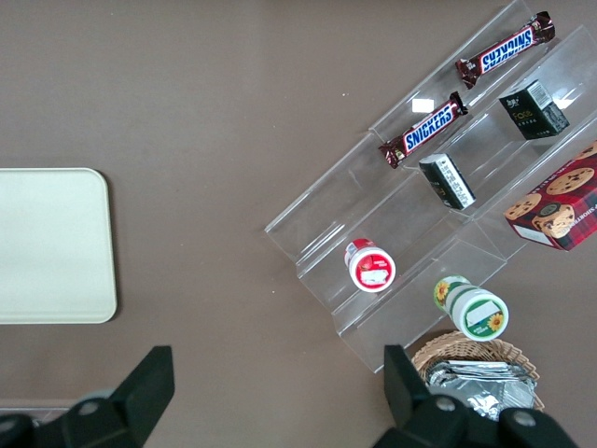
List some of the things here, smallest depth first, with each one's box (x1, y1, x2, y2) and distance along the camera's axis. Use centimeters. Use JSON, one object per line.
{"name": "white green-lidded container", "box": [434, 275, 509, 342], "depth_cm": 37.9}
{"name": "white red-lidded container", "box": [344, 238, 396, 293], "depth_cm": 40.7}
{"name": "chocolate candy bar", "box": [419, 154, 476, 210], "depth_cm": 43.1}
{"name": "chocolate candy bar", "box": [379, 91, 468, 169], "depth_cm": 51.5}
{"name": "round wicker basket", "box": [412, 331, 545, 412], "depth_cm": 61.6}

